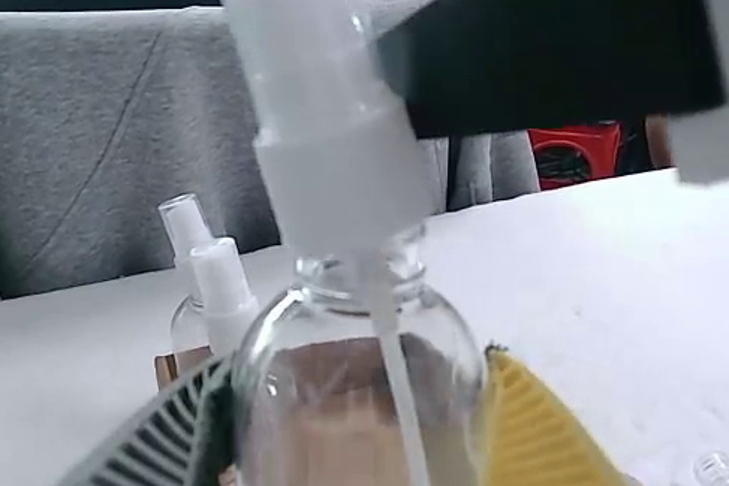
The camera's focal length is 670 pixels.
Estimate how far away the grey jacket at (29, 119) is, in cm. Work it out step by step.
Physical size ≈ 20.8 cm
Endpoints: (9, 14), (62, 287)
Size in the image = √((62 - 9)² + (287 - 14)²) = 278 px
Distance = focal length × physical size / size in the image = 670 × 20.8 / 278 = 50.1 cm
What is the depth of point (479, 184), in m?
0.608
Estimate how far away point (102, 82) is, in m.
0.489
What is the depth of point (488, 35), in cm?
8.1
